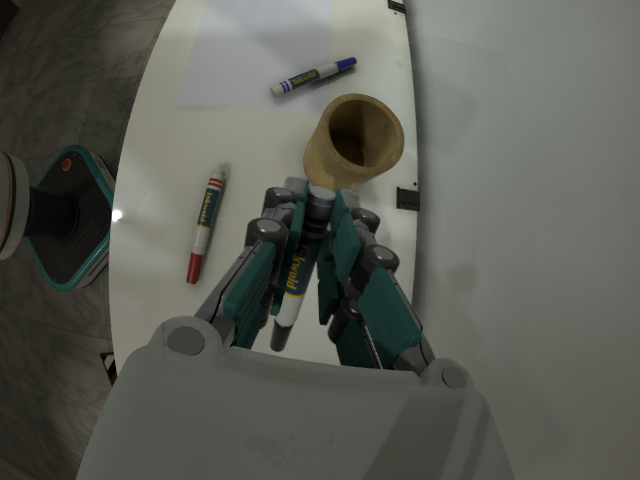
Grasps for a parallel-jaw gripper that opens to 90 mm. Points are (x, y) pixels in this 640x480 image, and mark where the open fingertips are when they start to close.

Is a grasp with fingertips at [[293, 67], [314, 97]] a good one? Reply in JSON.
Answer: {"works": true}

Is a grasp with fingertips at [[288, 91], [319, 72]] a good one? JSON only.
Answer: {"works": false, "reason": "too_narrow"}

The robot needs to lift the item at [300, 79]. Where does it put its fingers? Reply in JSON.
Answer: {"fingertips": [[308, 67], [322, 86]]}

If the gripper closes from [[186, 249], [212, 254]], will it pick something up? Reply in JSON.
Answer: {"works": true}

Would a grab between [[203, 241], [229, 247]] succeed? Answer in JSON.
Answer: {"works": false, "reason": "finger_hits_object"}

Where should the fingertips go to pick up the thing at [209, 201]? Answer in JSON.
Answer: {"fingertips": [[190, 222], [219, 229]]}

